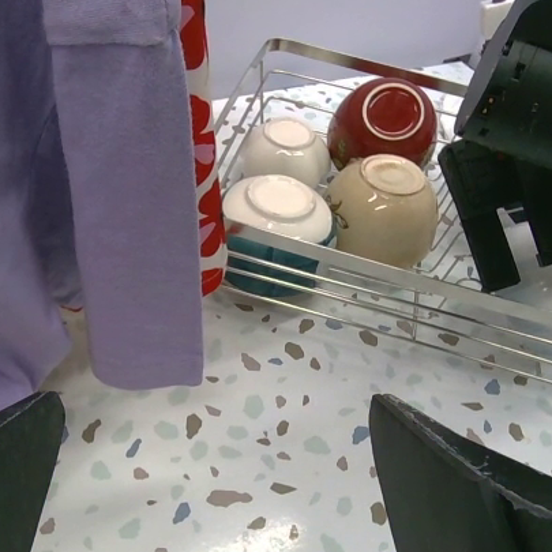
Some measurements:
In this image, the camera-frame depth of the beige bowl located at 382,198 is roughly 0.46 m.
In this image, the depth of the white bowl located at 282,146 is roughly 0.53 m.
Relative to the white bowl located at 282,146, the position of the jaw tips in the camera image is lower.
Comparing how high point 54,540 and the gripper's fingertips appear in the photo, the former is lower.
